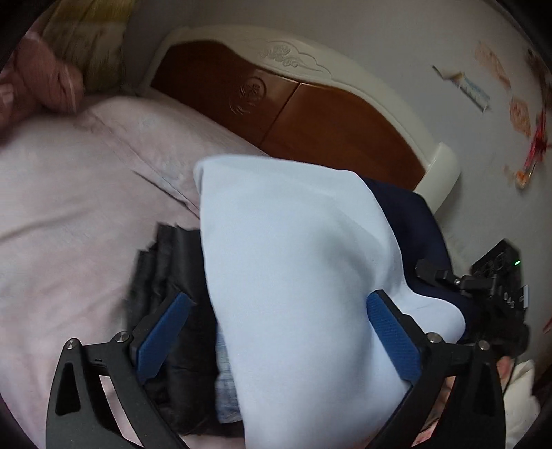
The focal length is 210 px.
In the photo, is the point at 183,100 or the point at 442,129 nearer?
the point at 442,129

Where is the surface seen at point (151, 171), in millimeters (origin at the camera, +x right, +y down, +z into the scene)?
(-248, -119, 364)

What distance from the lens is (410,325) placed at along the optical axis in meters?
0.07

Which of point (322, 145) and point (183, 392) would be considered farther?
point (322, 145)

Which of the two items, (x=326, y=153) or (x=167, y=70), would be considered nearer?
(x=326, y=153)

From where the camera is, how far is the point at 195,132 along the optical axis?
1.348 ft

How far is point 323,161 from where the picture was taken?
2.101 ft

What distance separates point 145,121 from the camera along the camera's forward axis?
37.6 centimetres

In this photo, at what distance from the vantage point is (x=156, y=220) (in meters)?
0.29

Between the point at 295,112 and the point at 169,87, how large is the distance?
67.6 centimetres

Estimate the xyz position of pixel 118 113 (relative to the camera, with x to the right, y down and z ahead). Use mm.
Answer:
(-401, -301, 371)

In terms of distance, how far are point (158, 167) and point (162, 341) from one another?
0.39m

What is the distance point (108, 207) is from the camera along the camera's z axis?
252 mm

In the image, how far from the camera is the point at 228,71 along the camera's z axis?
0.66 m

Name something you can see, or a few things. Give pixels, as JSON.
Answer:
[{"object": "pink bed", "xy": [69, 194]}, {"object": "light blue garment", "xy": [293, 259]}]

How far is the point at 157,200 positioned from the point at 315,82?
1.998 ft

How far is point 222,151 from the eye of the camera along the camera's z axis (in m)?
0.41

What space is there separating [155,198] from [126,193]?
56 millimetres
